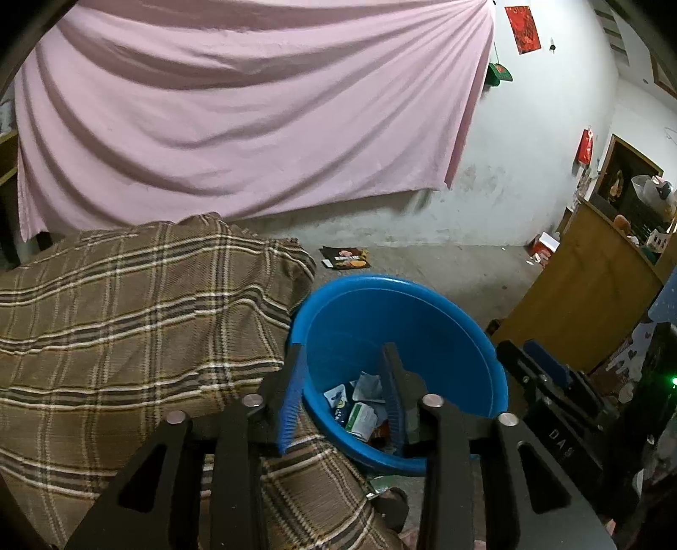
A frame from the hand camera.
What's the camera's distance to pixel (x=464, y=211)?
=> 142.4cm.
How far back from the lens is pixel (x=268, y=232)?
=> 104.1cm.
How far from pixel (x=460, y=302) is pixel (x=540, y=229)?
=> 189.9cm.
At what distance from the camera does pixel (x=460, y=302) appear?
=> 115.7cm.
